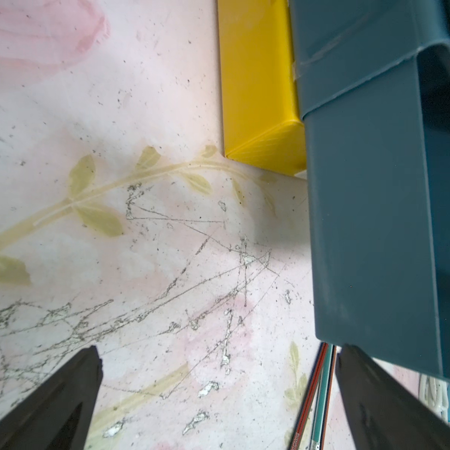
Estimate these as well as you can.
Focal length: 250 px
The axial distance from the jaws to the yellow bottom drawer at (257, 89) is 14.8 centimetres.
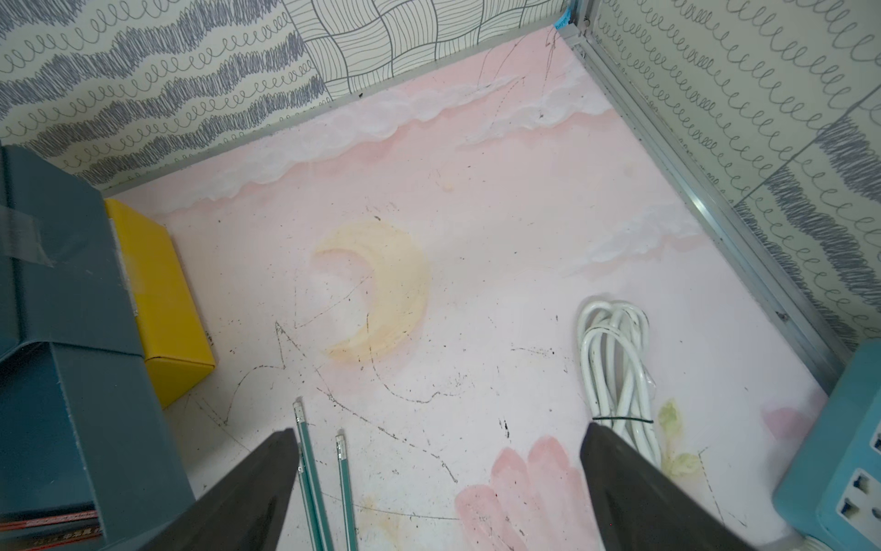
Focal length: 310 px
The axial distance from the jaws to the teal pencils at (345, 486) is 9.6 centimetres.
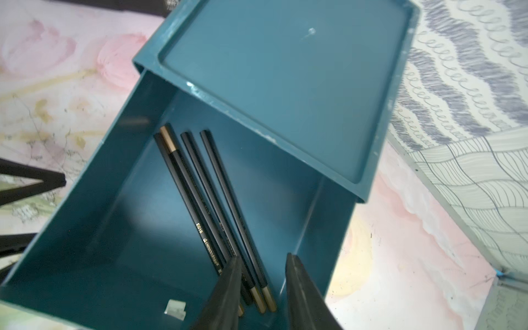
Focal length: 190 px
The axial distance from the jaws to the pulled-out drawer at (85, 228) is 4.3 centimetres.
